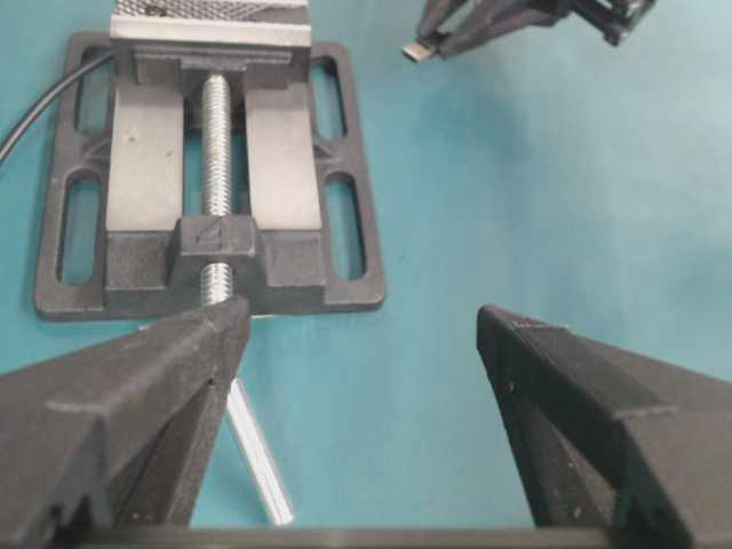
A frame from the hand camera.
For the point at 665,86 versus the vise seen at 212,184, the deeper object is the point at 665,86.
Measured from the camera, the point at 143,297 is 32.2 cm away.
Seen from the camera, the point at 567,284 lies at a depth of 38.5 cm.
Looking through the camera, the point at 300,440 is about 31.8 cm away.
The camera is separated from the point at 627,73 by 48.5 cm.
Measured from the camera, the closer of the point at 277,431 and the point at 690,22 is the point at 277,431.
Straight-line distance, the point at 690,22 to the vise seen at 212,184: 39.4 cm.
